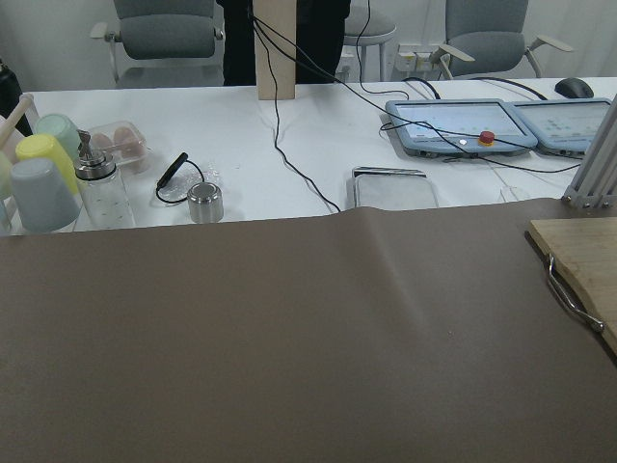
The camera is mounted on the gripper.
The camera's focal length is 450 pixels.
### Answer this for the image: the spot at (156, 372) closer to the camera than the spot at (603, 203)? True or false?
true

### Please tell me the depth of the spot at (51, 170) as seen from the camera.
Approximately 0.591 m.

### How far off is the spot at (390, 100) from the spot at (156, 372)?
Around 0.868 m, point to point.

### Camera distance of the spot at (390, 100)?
It's 1.088 m away.

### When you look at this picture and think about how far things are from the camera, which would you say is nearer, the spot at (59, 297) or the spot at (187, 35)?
Going with the spot at (59, 297).

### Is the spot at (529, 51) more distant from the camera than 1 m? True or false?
true

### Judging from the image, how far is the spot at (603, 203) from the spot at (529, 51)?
That's roughly 1.711 m.

